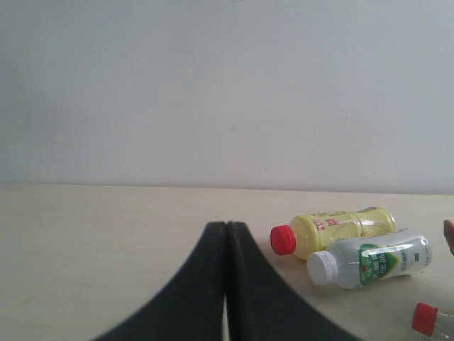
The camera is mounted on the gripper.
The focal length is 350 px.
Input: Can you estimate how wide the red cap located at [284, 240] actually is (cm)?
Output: 4
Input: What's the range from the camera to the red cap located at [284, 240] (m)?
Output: 0.49
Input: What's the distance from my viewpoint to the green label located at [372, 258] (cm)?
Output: 44
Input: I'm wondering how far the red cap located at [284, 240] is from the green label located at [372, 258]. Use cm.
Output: 11
